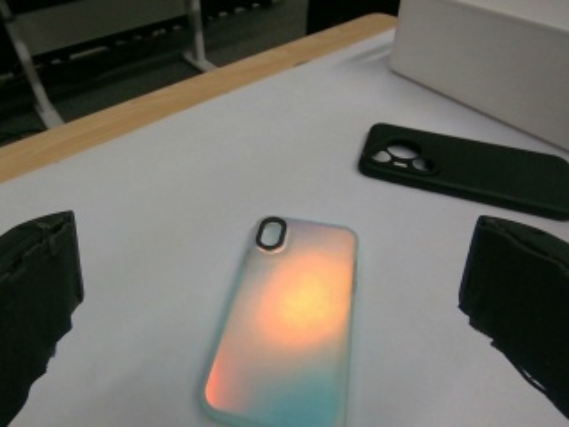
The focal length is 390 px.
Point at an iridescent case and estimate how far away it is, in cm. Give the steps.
Location: (288, 321)
Opposite edges: (227, 319), (351, 329)
Size in pixels = √((351 - 227)² + (329 - 319)²) = 124 px
True size ≈ 7.5 cm
Distance from the camera = focal length × true size / size in pixels = 390 × 7.5 / 124 = 23.6 cm
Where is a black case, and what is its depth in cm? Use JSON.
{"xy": [470, 169], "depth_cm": 31.9}
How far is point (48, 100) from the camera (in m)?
1.58
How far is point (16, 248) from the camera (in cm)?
6.9
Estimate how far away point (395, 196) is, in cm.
31.3
